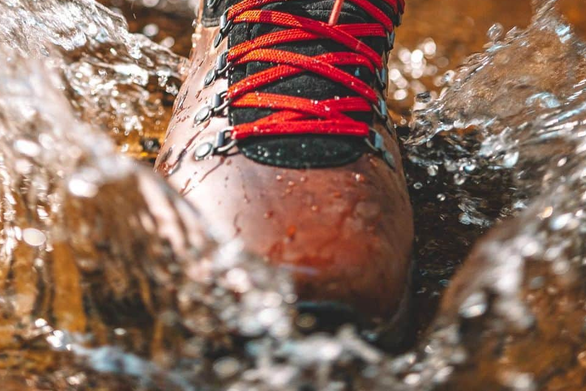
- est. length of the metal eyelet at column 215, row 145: 20 millimetres
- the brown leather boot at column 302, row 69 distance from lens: 524 millimetres
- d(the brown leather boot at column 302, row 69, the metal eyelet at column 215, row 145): 52 millimetres
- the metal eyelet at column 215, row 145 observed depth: 508 millimetres
